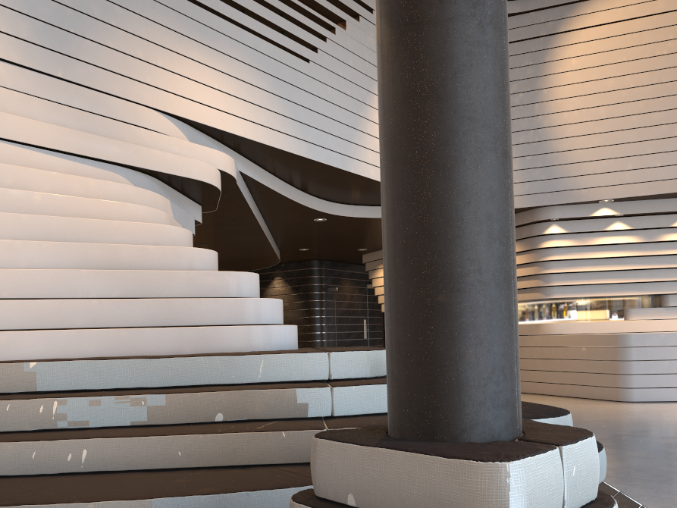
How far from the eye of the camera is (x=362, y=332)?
1447 cm

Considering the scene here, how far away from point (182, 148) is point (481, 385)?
4.53m

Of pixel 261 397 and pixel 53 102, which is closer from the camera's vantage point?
pixel 261 397

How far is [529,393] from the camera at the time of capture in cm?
1031

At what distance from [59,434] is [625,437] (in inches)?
193

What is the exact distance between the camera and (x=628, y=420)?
7082 mm

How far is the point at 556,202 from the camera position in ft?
30.8

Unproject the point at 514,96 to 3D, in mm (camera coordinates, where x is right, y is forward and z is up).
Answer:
(2463, 9772, 2188)

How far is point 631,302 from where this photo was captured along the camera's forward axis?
10189mm

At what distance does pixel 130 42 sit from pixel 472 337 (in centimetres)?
456

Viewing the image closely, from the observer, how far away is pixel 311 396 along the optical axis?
3.50 meters

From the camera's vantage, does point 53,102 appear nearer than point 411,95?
No

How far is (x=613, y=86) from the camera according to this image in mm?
9304

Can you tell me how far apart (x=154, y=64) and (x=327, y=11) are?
299 centimetres

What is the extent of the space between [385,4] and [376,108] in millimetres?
6665

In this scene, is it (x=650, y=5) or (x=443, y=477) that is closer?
(x=443, y=477)

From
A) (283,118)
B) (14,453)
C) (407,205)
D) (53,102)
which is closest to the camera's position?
(407,205)

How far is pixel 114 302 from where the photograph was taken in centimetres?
392

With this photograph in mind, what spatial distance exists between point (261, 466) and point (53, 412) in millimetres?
1096

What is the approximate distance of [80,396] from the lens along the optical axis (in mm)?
3297

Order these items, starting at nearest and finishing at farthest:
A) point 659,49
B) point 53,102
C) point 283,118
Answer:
point 53,102 → point 283,118 → point 659,49

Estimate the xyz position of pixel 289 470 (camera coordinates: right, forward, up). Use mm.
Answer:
(-225, 3030, -1008)

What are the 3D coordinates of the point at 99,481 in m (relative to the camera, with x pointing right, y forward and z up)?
(-1.07, 2.88, -1.02)
